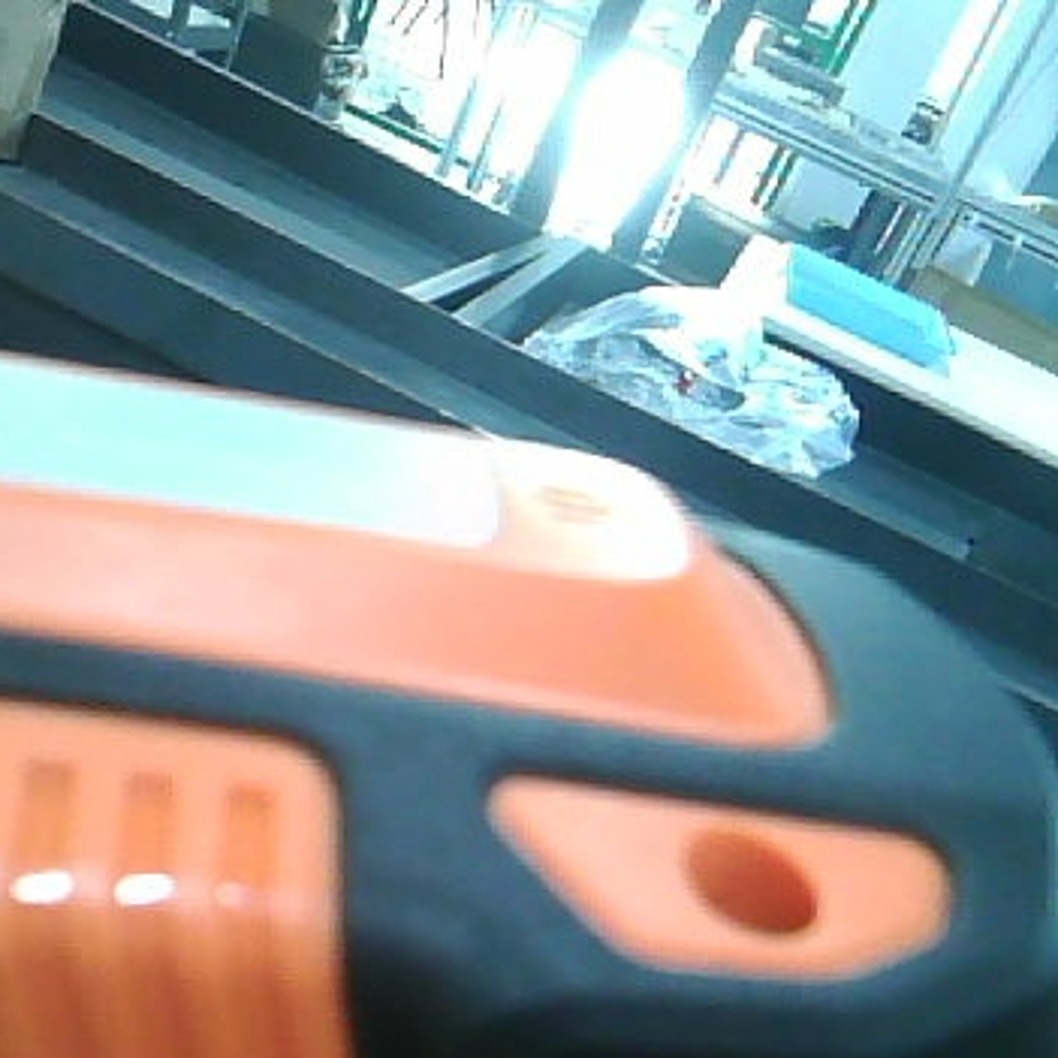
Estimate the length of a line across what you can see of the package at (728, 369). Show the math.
True size ≈ 27.5 cm
Edge pixels: (597, 307), (855, 431)
Size in the image = √((855 - 597)² + (431 - 307)²) = 286 px
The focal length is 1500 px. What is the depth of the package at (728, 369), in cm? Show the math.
Depth = focal length · true size / size in the image = 1500 · 27.5 / 286 = 144.2 cm
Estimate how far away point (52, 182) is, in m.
1.002
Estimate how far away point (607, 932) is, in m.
0.059
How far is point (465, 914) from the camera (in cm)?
5.9
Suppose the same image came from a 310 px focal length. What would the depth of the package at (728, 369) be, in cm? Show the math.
Depth = focal length · true size / size in the image = 310 · 27.5 / 286 = 29.8 cm
